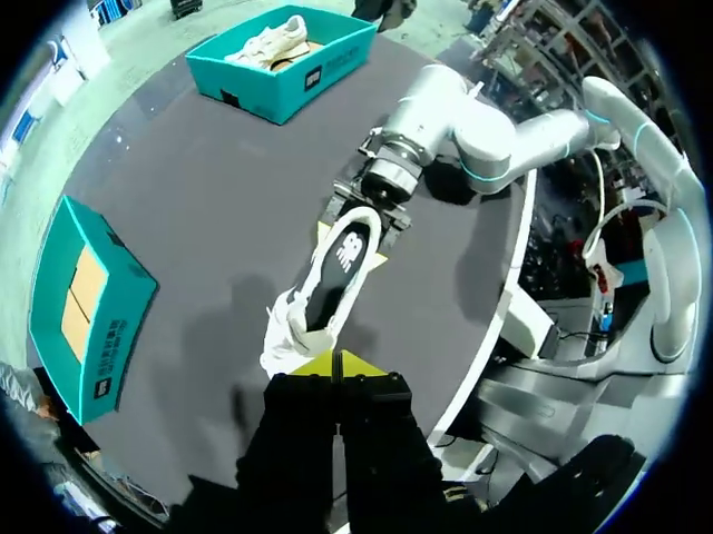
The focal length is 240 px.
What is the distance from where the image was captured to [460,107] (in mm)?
279

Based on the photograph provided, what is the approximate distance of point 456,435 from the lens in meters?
0.633

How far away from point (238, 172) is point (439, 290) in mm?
446

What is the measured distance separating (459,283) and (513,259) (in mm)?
196

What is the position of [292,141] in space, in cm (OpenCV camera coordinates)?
(-11.3, -25.0, 41.8)

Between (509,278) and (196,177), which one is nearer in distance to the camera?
(196,177)

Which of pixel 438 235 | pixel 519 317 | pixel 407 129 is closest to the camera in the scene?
pixel 407 129

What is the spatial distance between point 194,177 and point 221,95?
22.2 cm

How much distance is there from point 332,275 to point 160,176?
0.428 metres

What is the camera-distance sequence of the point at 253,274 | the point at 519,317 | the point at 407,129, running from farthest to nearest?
the point at 519,317 > the point at 253,274 > the point at 407,129

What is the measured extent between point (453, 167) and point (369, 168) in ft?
1.037

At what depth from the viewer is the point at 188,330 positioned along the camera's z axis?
336 millimetres

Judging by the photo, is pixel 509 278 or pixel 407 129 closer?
pixel 407 129

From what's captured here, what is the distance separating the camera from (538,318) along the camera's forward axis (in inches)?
29.42

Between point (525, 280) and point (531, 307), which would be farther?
point (525, 280)

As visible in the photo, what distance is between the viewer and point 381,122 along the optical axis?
0.463 meters

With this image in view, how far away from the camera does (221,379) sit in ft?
1.098

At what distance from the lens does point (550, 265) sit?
137.0 centimetres

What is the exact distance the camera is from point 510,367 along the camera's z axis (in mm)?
633

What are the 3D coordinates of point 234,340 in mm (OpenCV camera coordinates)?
(-192, 126, 351)

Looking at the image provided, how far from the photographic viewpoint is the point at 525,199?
1.746 feet

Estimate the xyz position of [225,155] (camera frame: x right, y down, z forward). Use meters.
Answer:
(-0.247, -0.223, 0.389)

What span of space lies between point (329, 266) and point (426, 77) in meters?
0.358
